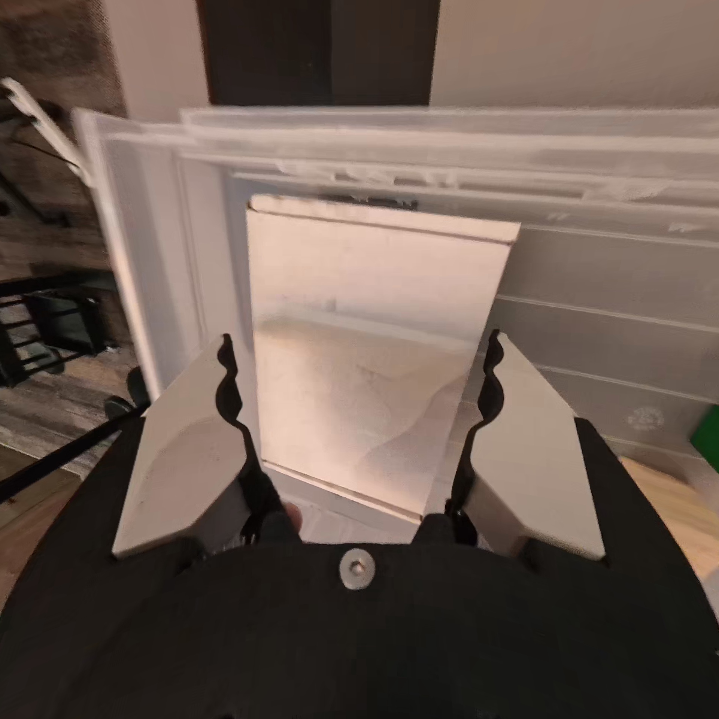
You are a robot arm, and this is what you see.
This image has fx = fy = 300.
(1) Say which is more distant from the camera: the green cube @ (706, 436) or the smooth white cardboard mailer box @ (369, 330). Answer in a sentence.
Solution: My answer is the green cube.
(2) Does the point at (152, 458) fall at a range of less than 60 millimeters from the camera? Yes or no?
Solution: no
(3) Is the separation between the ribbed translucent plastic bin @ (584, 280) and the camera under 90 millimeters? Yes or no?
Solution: no
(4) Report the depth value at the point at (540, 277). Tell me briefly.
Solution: Around 150 millimeters.
